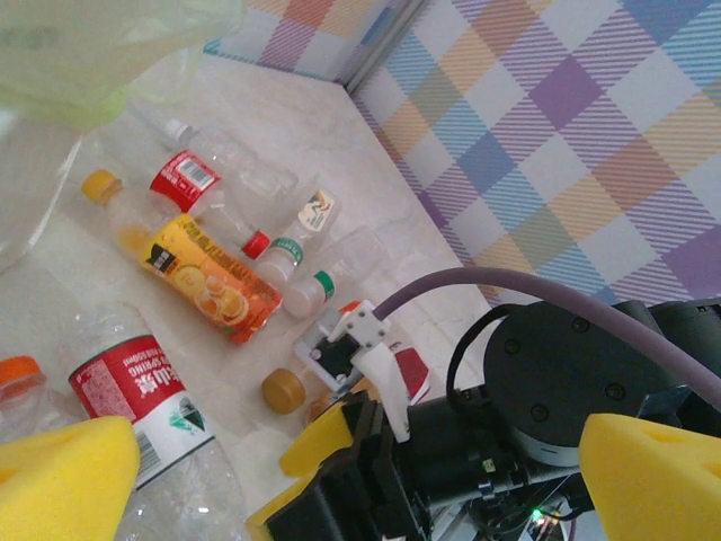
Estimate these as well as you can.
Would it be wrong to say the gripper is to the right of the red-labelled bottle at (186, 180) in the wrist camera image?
no
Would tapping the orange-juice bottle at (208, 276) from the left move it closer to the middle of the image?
yes
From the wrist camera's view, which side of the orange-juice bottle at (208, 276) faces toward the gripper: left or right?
right
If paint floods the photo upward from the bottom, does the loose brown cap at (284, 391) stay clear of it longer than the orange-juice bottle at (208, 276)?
no
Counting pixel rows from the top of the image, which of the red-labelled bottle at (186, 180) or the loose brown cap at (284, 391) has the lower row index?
the red-labelled bottle
